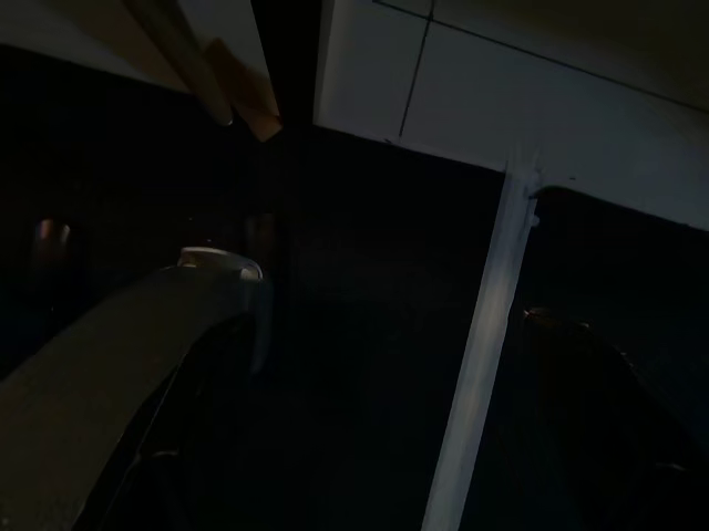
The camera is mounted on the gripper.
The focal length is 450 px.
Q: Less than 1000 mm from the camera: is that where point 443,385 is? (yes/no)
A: Yes
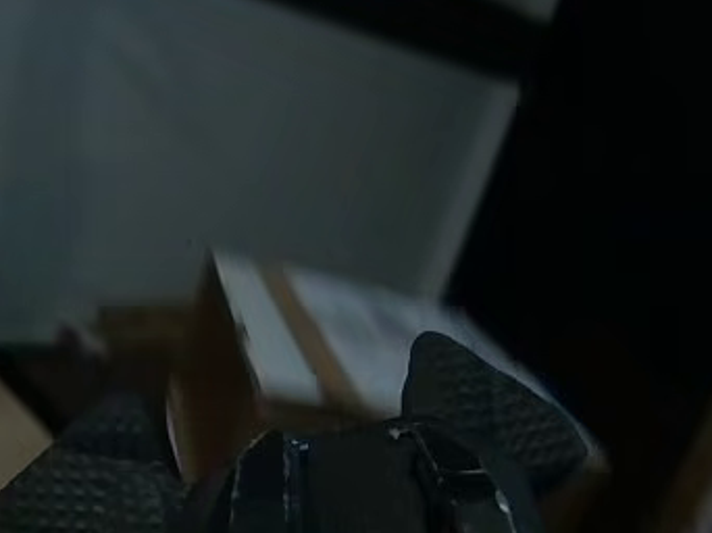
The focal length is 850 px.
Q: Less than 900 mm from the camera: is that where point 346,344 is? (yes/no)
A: Yes
